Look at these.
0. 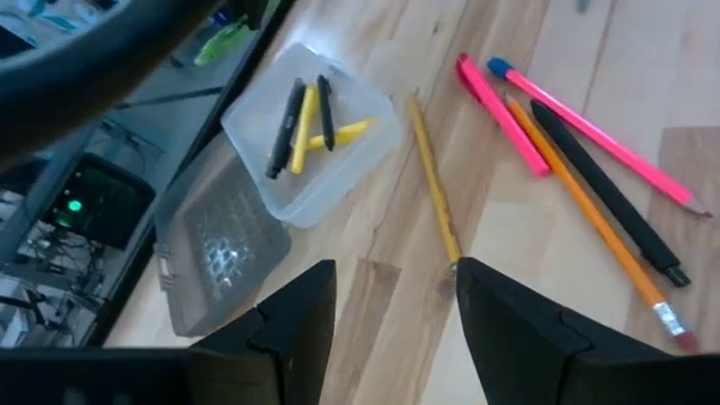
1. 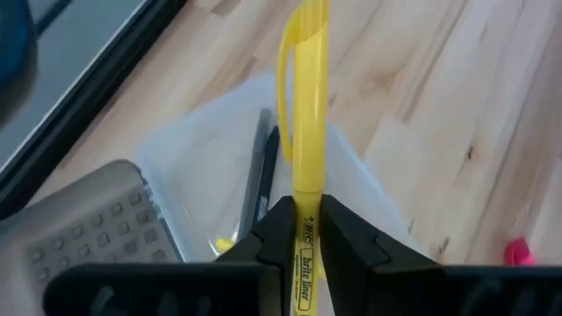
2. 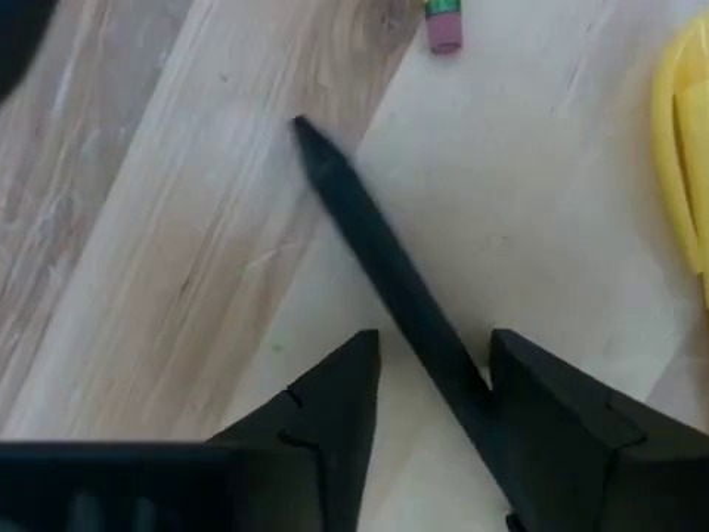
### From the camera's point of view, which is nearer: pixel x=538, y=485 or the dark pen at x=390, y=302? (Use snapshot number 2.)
pixel x=538, y=485

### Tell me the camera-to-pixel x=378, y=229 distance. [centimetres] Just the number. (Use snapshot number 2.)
9.6

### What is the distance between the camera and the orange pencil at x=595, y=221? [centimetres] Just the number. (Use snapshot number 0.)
20.6

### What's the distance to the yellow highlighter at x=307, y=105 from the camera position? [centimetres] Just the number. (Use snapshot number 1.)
8.6

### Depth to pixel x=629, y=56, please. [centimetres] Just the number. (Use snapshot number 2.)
8.8

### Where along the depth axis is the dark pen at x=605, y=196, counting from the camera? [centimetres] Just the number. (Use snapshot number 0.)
20.8

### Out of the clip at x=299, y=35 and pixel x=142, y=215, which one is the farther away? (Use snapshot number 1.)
pixel x=142, y=215

